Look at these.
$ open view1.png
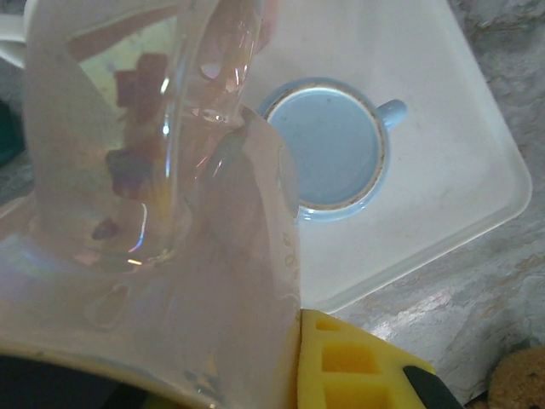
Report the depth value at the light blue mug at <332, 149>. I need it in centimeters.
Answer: 23.2 centimeters
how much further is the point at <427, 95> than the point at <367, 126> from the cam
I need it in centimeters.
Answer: 10.0 centimeters
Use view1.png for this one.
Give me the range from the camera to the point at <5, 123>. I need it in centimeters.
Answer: 28.2 centimeters
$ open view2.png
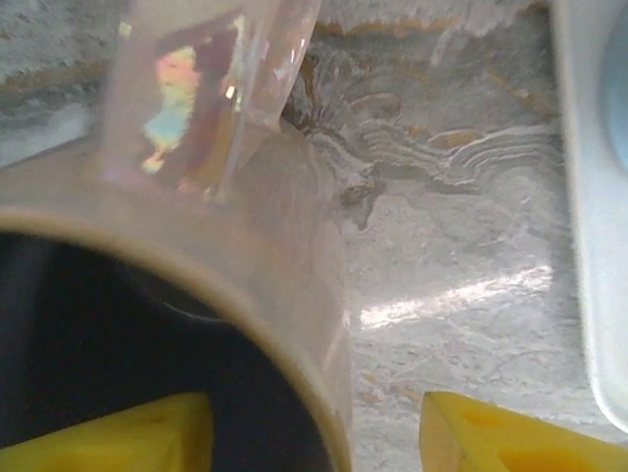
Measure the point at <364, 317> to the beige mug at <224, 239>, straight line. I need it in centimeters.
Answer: 13.1 centimeters
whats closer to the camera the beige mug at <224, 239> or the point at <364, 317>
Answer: The beige mug at <224, 239>
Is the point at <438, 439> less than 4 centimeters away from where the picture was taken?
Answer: No
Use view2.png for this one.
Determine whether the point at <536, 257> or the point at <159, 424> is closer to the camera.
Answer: The point at <159, 424>
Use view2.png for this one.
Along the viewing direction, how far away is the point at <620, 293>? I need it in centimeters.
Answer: 18.0 centimeters
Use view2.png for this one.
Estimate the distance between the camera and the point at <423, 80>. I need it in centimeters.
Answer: 16.0 centimeters
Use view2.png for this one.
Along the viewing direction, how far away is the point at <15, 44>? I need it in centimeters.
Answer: 16.1 centimeters
